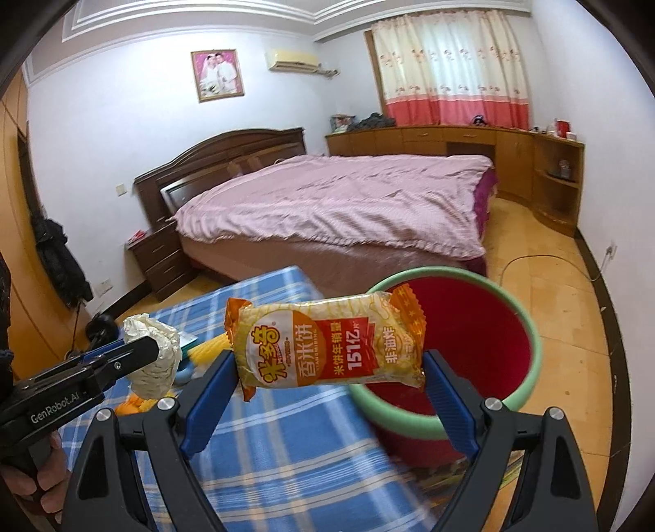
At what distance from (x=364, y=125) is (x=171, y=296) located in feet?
9.681

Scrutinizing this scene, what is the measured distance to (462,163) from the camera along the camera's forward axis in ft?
4.486

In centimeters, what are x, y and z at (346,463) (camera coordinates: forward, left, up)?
(18.0, -1.5, -15.7)

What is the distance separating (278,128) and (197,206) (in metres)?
1.583

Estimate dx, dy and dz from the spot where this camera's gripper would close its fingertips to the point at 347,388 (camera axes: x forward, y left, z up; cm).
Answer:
(12.0, -1.9, -7.4)

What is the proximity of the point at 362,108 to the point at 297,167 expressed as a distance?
1754 millimetres

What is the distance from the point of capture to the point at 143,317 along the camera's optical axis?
156 millimetres

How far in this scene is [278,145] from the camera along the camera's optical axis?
8.426ft

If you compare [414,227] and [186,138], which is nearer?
[414,227]

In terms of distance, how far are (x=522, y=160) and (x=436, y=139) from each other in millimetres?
1032

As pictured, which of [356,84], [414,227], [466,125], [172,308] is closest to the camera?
[172,308]

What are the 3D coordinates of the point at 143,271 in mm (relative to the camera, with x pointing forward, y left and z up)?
(1522, 1398, 101)

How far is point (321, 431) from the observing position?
21.2 cm

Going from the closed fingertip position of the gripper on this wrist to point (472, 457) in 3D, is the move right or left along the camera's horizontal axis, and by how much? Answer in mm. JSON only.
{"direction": "right", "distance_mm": 43}

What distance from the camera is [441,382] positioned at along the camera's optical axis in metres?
0.086

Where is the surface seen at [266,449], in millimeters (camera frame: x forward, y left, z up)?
(203, 61, -162)

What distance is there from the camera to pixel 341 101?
3055 millimetres

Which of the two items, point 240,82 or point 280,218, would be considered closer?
point 280,218

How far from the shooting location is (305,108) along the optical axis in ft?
9.064

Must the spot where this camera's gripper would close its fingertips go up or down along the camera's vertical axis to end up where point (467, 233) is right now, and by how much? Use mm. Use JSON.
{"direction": "up", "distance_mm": 177}

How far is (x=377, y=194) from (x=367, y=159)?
1.305m

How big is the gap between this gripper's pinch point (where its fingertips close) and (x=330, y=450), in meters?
0.132

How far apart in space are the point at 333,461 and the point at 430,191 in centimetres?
86.8

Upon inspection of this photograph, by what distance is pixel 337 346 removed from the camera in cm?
10.3

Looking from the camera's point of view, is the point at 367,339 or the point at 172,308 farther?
the point at 172,308

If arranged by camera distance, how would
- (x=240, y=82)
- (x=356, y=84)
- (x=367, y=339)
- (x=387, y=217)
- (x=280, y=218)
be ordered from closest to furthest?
(x=367, y=339)
(x=387, y=217)
(x=280, y=218)
(x=240, y=82)
(x=356, y=84)

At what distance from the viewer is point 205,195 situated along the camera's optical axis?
6.027ft
